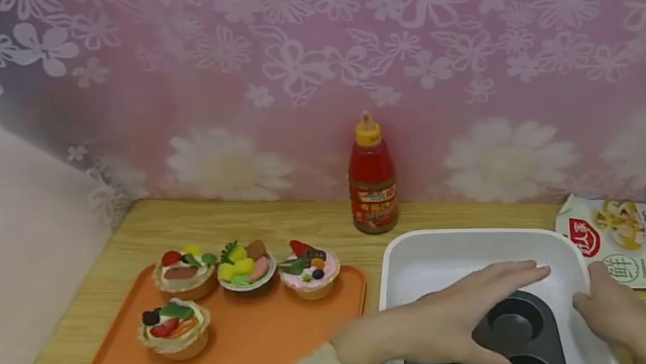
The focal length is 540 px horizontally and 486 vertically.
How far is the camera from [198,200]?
89.6 centimetres

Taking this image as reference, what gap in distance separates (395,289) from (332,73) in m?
0.310

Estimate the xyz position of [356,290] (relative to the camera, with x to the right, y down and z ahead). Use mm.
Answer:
(44, 159, 705)

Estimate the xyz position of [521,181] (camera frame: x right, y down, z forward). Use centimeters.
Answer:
(29.2, -0.1, 75.8)

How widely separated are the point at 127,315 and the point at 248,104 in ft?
1.078

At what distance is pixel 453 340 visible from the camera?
437 millimetres

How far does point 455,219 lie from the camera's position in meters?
0.778

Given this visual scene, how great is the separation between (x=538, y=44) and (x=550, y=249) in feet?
0.941

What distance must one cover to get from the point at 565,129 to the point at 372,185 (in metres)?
0.270

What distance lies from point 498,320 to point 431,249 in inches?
5.25

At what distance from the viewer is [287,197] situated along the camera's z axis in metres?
0.858

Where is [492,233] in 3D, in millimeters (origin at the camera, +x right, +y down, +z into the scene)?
(221, 75, 680)

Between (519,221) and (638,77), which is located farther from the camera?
(519,221)

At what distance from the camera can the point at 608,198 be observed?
75.8 cm

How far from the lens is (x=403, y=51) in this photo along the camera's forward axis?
60.1 cm

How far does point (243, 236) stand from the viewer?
818 mm

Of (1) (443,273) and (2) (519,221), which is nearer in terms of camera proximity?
(1) (443,273)

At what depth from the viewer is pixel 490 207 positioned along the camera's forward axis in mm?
802

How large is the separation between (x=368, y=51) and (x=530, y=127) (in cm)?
24.0

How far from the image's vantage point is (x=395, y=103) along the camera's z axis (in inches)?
26.16
